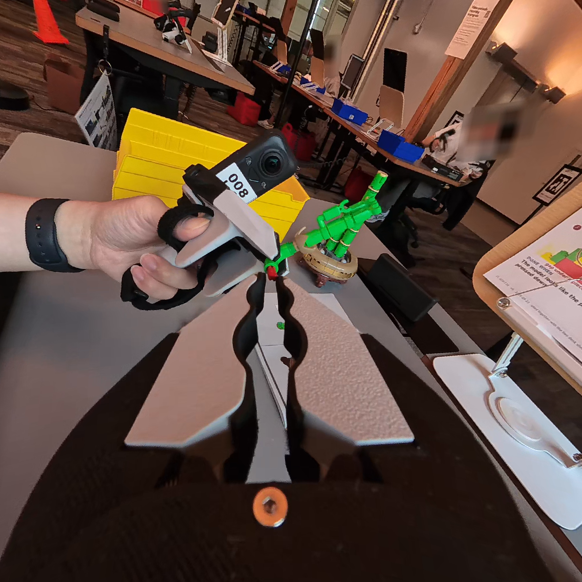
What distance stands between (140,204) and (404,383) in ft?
0.702

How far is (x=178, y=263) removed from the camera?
183 millimetres

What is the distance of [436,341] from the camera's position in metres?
0.520

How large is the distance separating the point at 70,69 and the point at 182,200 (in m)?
3.115

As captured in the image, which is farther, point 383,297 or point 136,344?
point 383,297

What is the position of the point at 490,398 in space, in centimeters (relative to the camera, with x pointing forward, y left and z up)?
(44.0, -28.8, -15.6)

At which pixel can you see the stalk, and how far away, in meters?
(333,226), 0.159 meters

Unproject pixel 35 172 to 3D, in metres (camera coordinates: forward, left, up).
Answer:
(0.436, 0.391, 0.182)

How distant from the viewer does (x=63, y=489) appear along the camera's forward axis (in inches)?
2.07

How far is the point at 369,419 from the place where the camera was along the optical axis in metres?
0.069

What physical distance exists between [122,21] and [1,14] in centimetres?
427.9

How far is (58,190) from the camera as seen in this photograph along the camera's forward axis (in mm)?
423

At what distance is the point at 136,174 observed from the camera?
391 millimetres

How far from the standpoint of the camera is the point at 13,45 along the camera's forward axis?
3.020 metres

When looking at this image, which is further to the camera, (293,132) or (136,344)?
(293,132)

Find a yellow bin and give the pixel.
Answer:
(167, 163)

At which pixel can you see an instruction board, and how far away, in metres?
(568, 295), 0.343 metres

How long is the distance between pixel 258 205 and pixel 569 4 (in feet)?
24.459

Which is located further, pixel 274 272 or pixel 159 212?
pixel 159 212

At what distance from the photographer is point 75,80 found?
2.187 metres
